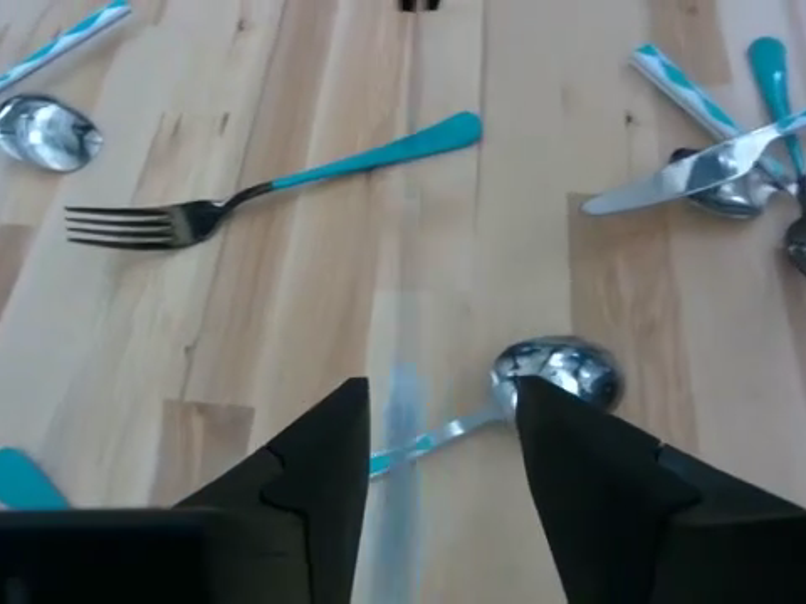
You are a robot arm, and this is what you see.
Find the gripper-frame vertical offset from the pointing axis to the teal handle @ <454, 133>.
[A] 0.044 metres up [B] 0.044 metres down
A

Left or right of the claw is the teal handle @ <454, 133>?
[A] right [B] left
A

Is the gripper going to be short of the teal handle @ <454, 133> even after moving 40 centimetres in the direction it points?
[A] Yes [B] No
B

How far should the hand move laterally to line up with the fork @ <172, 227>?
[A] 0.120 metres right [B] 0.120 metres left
B

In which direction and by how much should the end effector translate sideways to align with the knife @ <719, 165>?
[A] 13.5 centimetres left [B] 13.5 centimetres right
B

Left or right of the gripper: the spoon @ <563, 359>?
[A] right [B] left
A

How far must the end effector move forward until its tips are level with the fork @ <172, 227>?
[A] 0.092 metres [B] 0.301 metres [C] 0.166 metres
C

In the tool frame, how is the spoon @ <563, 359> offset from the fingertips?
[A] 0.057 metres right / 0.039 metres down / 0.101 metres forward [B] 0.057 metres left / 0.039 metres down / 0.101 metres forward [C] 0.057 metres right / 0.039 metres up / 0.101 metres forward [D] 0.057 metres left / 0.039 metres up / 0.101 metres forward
A

